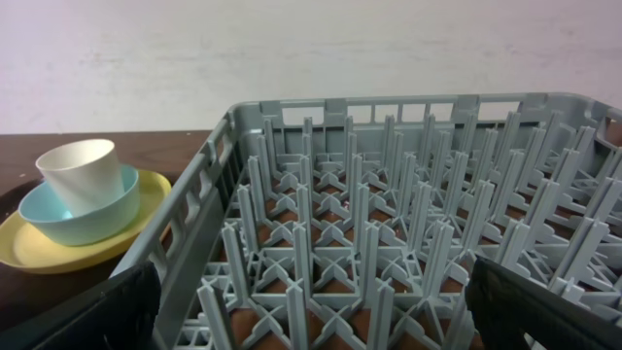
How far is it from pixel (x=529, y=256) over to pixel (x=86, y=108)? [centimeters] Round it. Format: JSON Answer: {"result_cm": 77}
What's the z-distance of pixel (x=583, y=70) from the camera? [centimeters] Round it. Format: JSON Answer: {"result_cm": 54}
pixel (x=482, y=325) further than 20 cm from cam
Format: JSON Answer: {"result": false}
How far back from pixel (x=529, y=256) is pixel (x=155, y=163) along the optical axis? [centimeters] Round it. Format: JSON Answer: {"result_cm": 22}
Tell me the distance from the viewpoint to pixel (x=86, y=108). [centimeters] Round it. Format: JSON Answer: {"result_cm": 63}
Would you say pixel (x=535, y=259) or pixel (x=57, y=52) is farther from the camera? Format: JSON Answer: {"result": "pixel (x=57, y=52)"}
